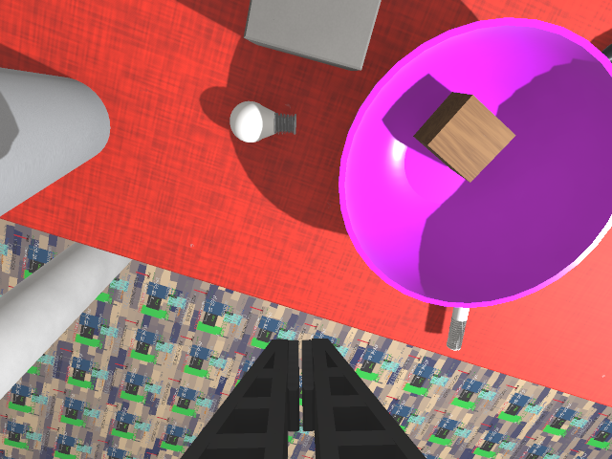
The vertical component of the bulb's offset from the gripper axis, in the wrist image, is 1.4 in up.
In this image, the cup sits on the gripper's left.
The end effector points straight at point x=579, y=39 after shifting 4.7 in right and 2.9 in up.
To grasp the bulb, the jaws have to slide left.
